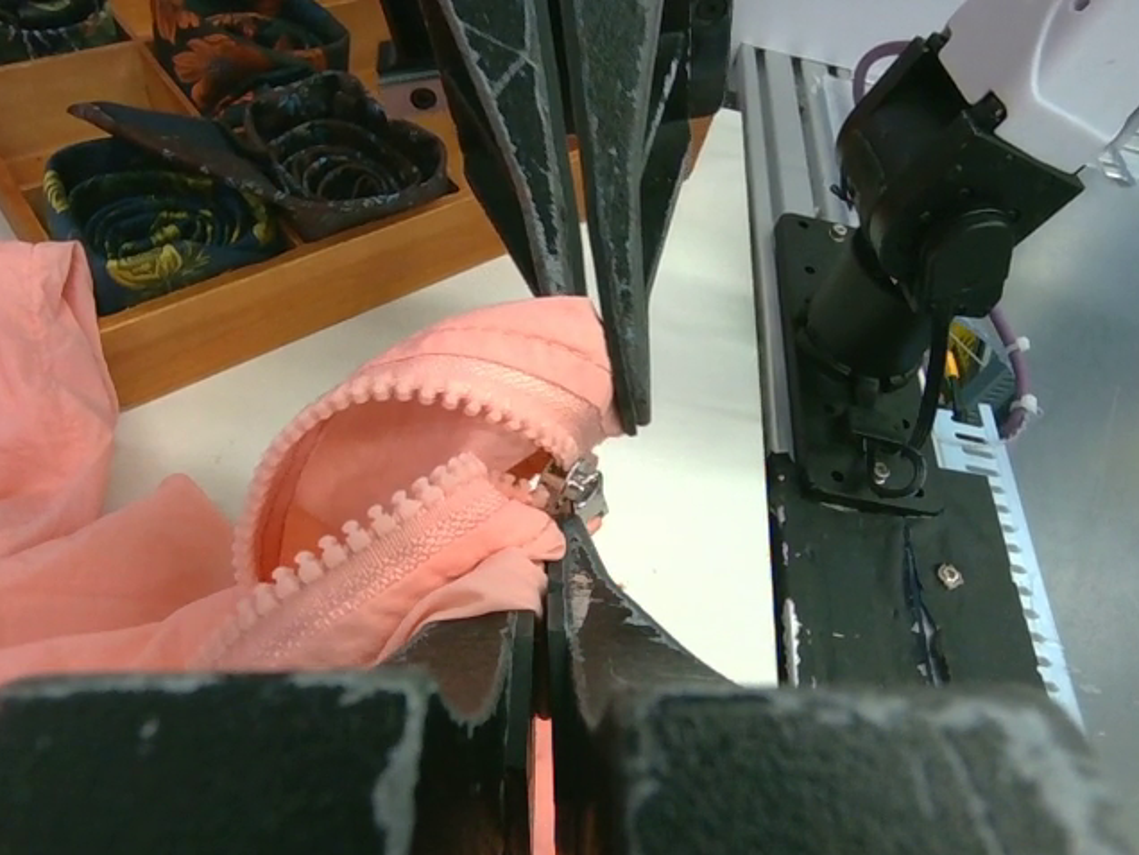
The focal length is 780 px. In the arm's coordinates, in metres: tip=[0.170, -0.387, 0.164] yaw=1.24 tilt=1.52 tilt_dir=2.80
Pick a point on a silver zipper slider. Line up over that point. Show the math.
Silver zipper slider: pixel (573, 483)
Going straight down, the gripper lands at: (546, 528)
Gap right in the picture ≈ 0.000 m
Gap up in the picture ≈ -0.007 m, ignoring height (the point only appears above the landing spot because of the viewpoint)
Picture right, in the arm's axes = (cos(yaw), sin(yaw)) = (cos(1.24), sin(1.24)) = (0.325, 0.946)
Picture up, in the arm's axes = (-sin(yaw), cos(yaw)) = (-0.946, 0.325)
Move = gap right × picture right + gap up × picture up = 0.000 × (0.325, 0.946) + (-0.007) × (-0.946, 0.325) = (0.007, -0.002) m
Goal = tip + move = (0.170, -0.387) + (0.007, -0.002) = (0.177, -0.389) m
Length of the move = √(0.007² + (-0.002)²) = 0.007 m
Lined up before the move (within 0.02 m)? 0.007 < 0.02, so yes
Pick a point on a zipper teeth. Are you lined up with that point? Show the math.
Zipper teeth: pixel (368, 389)
Going straight down, the gripper lands at: (546, 528)
Gap right in the picture ≈ -0.032 m
Gap up in the picture ≈ 0.001 m
Picture right, in the arm's axes = (cos(yaw), sin(yaw)) = (cos(1.24), sin(1.24)) = (0.325, 0.946)
Picture up, in the arm's axes = (-sin(yaw), cos(yaw)) = (-0.946, 0.325)
Move = gap right × picture right + gap up × picture up = -0.032 × (0.325, 0.946) + 0.001 × (-0.946, 0.325) = (-0.011, -0.030) m
Goal = tip + move = (0.170, -0.387) + (-0.011, -0.030) = (0.159, -0.417) m
Length of the move = √((-0.011)² + (-0.030)²) = 0.032 m
Lined up (within 0.02 m)? 0.032 ≥ 0.02, so no
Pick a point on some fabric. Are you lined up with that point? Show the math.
Fabric: pixel (104, 214)
Going straight down, the gripper lands at: (546, 528)
Gap right in the picture ≈ -0.173 m
Gap up in the picture ≈ 0.193 m
Picture right, in the arm's axes = (cos(yaw), sin(yaw)) = (cos(1.24), sin(1.24)) = (0.325, 0.946)
Picture up, in the arm's axes = (-sin(yaw), cos(yaw)) = (-0.946, 0.325)
Move = gap right × picture right + gap up × picture up = -0.173 × (0.325, 0.946) + 0.193 × (-0.946, 0.325) = (-0.239, -0.101) m
Goal = tip + move = (0.170, -0.387) + (-0.239, -0.101) = (-0.069, -0.488) m
Length of the move = √((-0.239)² + (-0.101)²) = 0.259 m
Lined up (within 0.02 m)? 0.259 ≥ 0.02, so no
